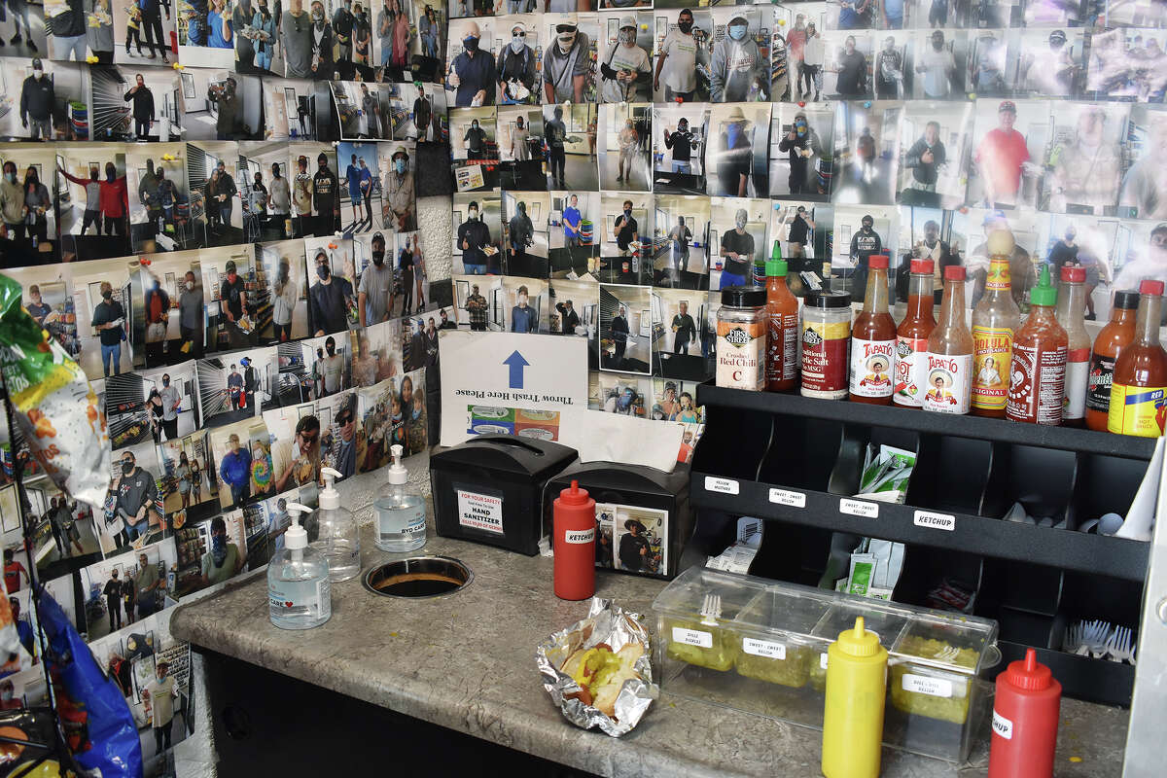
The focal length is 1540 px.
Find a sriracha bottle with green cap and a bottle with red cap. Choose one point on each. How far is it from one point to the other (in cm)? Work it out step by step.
Sriracha bottle with green cap: at (1039, 361), depth ≈ 180.5 cm
Bottle with red cap: at (1076, 343), depth ≈ 183.4 cm
Gap across the image ≈ 5.7 cm
Depth gap = 183.4 - 180.5 = 2.9 cm
Distance = sqrt(gap across the image^2 + depth gap^2) = sqrt(5.7^2 + 2.9^2) = 6.4 cm
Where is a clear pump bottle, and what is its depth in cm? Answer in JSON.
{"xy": [298, 580], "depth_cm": 198.6}
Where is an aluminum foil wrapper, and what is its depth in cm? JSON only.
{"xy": [589, 637], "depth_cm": 187.8}
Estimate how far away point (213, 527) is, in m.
2.105
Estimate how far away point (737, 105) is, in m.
2.204
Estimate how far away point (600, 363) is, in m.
2.411
